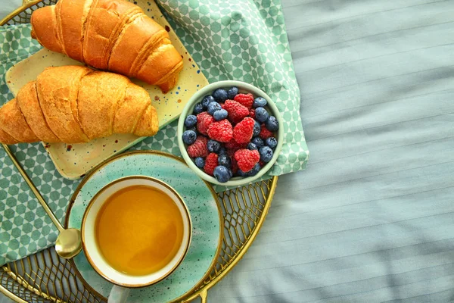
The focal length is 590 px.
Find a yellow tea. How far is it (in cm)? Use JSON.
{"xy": [138, 229], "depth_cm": 53.6}
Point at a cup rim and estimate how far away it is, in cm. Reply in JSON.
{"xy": [91, 204], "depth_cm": 51.5}
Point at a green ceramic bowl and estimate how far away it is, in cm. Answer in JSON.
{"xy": [242, 90], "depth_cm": 54.1}
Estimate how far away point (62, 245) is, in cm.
51.7
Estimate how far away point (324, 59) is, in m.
0.609
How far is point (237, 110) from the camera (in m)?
0.517
